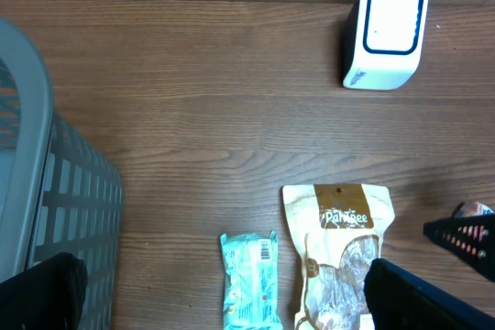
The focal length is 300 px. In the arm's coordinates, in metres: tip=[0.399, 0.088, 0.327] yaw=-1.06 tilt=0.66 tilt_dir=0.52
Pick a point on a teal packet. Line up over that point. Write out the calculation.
Teal packet: at (249, 250)
Going straight down, the gripper lands at: (223, 237)
Gap right in the picture ≈ 0.035 m
Gap up in the picture ≈ -0.016 m
Picture right, in the arm's axes = (cos(yaw), sin(yaw)) = (cos(-1.06), sin(-1.06)) = (0.489, -0.872)
Picture up, in the arm's axes = (-sin(yaw), cos(yaw)) = (0.872, 0.489)
Move = gap right × picture right + gap up × picture up = 0.035 × (0.489, -0.872) + (-0.016) × (0.872, 0.489) = (0.003, -0.038) m
Target = tip + move = (0.399, 0.088) + (0.003, -0.038) = (0.402, 0.050) m
Length of the move = √(0.003² + (-0.038)²) = 0.038 m
Already lined up (within 0.02 m)? 0.038 ≥ 0.02, so no
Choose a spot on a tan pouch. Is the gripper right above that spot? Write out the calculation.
Tan pouch: at (341, 214)
Going straight down, the gripper lands at: (223, 237)
Gap right in the picture ≈ 0.155 m
Gap up in the picture ≈ 0.030 m
Picture right, in the arm's axes = (cos(yaw), sin(yaw)) = (cos(-1.06), sin(-1.06)) = (0.489, -0.872)
Picture up, in the arm's axes = (-sin(yaw), cos(yaw)) = (0.872, 0.489)
Move = gap right × picture right + gap up × picture up = 0.155 × (0.489, -0.872) + 0.030 × (0.872, 0.489) = (0.102, -0.120) m
Target = tip + move = (0.399, 0.088) + (0.102, -0.120) = (0.501, -0.032) m
Length of the move = √(0.102² + (-0.120)²) = 0.157 m
Lined up (within 0.02 m)? 0.157 ≥ 0.02, so no
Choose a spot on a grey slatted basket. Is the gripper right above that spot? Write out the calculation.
Grey slatted basket: at (25, 188)
Going straight down, the gripper lands at: (223, 237)
Gap right in the picture ≈ -0.088 m
Gap up in the picture ≈ 0.030 m
Picture right, in the arm's axes = (cos(yaw), sin(yaw)) = (cos(-1.06), sin(-1.06)) = (0.489, -0.872)
Picture up, in the arm's axes = (-sin(yaw), cos(yaw)) = (0.872, 0.489)
Move = gap right × picture right + gap up × picture up = -0.088 × (0.489, -0.872) + 0.030 × (0.872, 0.489) = (-0.017, 0.091) m
Target = tip + move = (0.399, 0.088) + (-0.017, 0.091) = (0.382, 0.179) m
Length of the move = √((-0.017)² + 0.091²) = 0.093 m
Lined up (within 0.02 m)? 0.093 ≥ 0.02, so no
